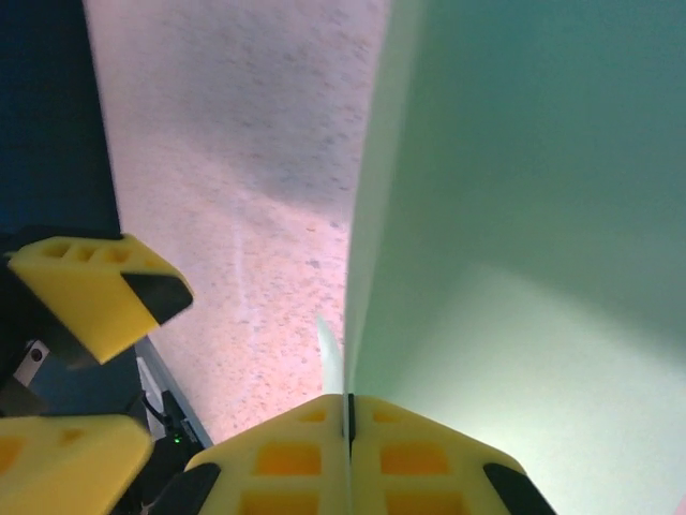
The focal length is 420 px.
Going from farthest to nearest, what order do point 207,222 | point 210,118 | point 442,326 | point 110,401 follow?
point 110,401, point 207,222, point 210,118, point 442,326

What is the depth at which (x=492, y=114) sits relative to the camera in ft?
0.370

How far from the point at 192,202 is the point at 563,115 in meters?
0.292

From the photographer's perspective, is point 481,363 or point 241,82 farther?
point 241,82

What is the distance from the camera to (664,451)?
0.311ft

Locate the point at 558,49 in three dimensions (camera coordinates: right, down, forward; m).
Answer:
(0.050, -0.049, 0.096)

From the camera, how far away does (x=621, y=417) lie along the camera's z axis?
101 millimetres

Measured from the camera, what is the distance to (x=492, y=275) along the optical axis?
0.122 m

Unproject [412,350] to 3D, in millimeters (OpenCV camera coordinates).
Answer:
(25, 33, 157)

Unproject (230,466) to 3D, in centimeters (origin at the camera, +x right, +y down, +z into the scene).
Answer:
(-1.7, 3.0, 6.2)

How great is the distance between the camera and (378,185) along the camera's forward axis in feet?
0.507

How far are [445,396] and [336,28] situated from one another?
0.141 metres

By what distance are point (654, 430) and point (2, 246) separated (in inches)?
8.35

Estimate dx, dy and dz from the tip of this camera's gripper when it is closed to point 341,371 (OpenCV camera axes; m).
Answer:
(-0.003, 0.018, 0.108)

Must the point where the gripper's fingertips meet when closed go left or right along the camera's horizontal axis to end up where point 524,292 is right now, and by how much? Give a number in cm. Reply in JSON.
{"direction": "right", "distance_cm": 4.8}

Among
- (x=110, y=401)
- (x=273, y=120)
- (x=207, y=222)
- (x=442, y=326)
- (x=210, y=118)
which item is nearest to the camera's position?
(x=442, y=326)

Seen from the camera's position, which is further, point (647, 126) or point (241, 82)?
point (241, 82)

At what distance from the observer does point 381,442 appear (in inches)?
2.72

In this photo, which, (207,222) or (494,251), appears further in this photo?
(207,222)

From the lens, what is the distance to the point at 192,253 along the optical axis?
14.18 inches

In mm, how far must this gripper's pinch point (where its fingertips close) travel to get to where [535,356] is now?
57

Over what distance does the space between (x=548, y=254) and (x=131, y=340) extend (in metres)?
0.159

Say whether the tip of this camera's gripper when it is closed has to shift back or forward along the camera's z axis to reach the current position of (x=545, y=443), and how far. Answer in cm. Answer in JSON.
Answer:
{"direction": "forward", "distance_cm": 2.6}

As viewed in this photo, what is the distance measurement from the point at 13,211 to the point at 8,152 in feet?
0.268

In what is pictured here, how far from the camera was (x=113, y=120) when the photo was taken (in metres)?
0.534

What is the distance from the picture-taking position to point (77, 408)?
28.26 inches

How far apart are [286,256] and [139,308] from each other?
80 millimetres
